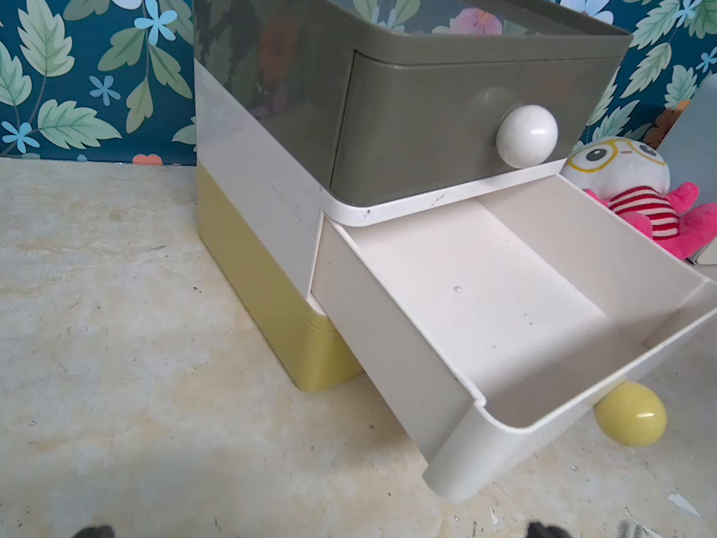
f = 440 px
1. Can you tell if the point at <585, 184> is closer to the camera than the point at <114, 80>? Yes or no?
no
2. Is it the point at <100, 262> or the point at <648, 440> that's closer to the camera?
The point at <648, 440> is closer.
3. Give me the range from the camera to the point at <216, 283>.
Roughly 36.2 cm from the viewpoint.
4. Is the point at <267, 415> nearer than 18 cm to the camera or not? Yes or no?
no
5. Estimate the distance between the camera and the point at <543, 522>.
Close to 27.6 cm.
6. how far is the point at <648, 440> from the point at <114, 80> in real life
It's about 52.0 cm.
